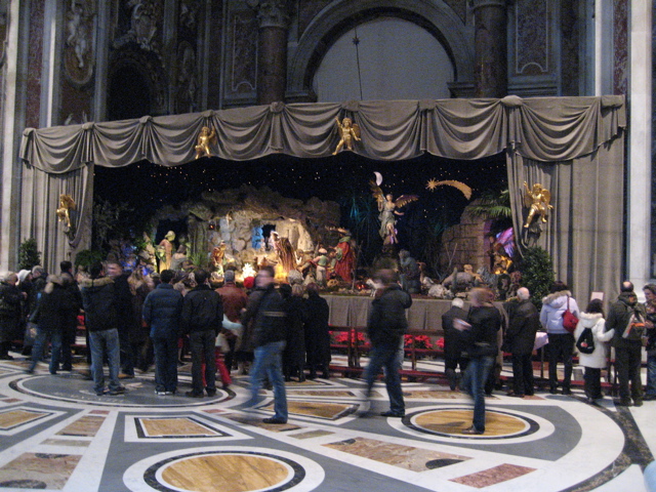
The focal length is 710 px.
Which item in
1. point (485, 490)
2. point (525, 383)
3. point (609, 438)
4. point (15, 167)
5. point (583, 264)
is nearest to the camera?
point (485, 490)

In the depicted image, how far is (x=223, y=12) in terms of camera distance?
68.8ft

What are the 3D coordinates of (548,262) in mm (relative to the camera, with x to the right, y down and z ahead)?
(3655, 280, 11680)

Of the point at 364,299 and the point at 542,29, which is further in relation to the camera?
the point at 542,29

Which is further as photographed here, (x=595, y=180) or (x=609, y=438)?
(x=595, y=180)

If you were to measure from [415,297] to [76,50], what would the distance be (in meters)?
9.92

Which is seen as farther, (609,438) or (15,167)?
(15,167)

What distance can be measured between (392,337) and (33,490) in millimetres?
3419

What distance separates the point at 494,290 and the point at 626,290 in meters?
4.85

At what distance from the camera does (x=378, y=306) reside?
22.6ft

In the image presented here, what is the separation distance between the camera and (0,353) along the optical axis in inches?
418

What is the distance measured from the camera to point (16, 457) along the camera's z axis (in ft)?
17.8

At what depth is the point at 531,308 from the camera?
8516 millimetres

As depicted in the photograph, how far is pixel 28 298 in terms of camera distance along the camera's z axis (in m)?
11.2

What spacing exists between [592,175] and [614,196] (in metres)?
0.48

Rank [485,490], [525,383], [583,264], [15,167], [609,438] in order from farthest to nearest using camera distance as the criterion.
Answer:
[15,167], [583,264], [525,383], [609,438], [485,490]

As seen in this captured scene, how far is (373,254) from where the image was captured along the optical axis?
53.7 feet

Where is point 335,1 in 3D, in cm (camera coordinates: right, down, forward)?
(22, -687, 1983)

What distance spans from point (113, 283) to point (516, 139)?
7217 mm

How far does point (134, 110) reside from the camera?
63.4ft

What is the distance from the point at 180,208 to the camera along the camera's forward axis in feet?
57.5

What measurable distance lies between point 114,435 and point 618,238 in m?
8.51

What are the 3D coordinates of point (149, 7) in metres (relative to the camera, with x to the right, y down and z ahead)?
(-4.71, -6.28, 18.61)
